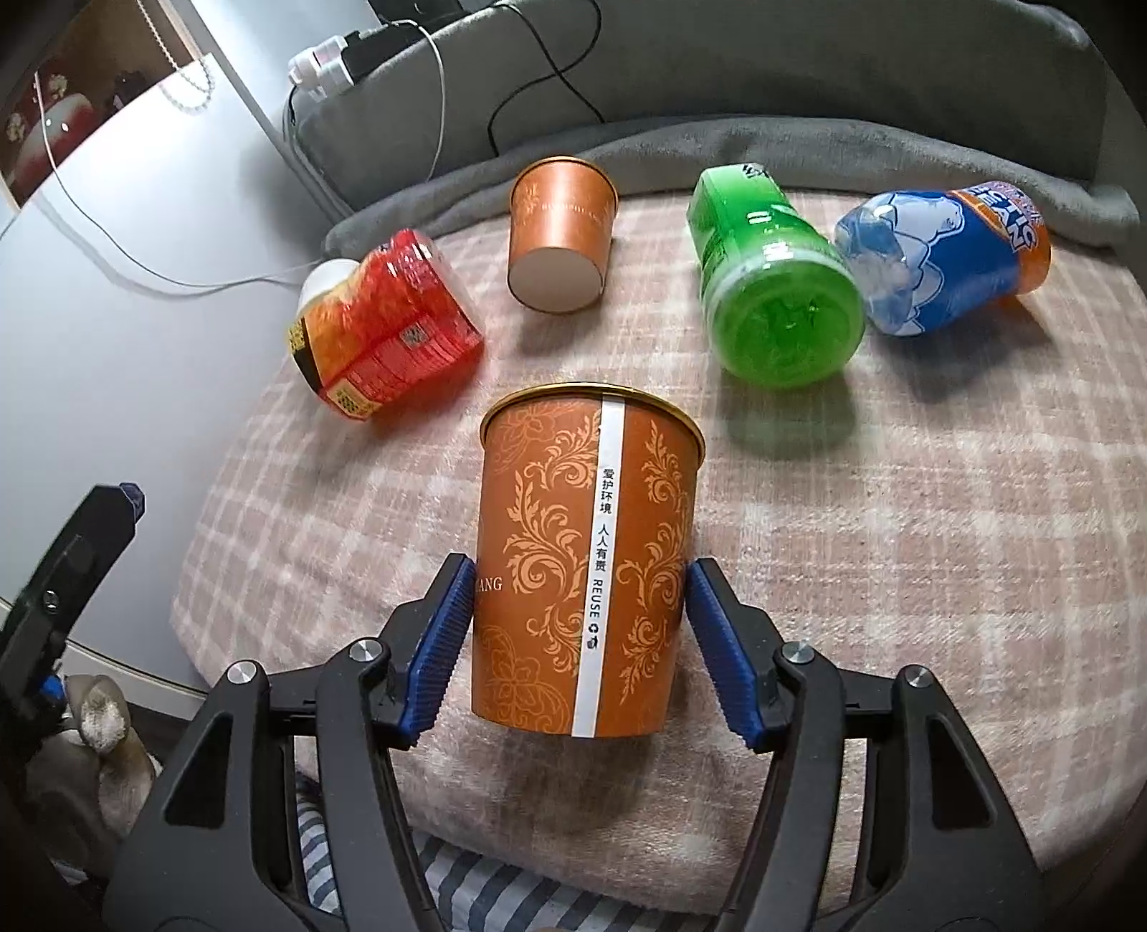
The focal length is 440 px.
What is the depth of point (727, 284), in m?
0.141
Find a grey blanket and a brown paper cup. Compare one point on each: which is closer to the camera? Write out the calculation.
Grey blanket: pixel (690, 82), depth ≈ 24.5 cm
Brown paper cup: pixel (587, 470), depth ≈ 10.4 cm
Depths: 10.4 < 24.5
Answer: brown paper cup
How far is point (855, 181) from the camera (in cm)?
22.1
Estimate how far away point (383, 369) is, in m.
0.221
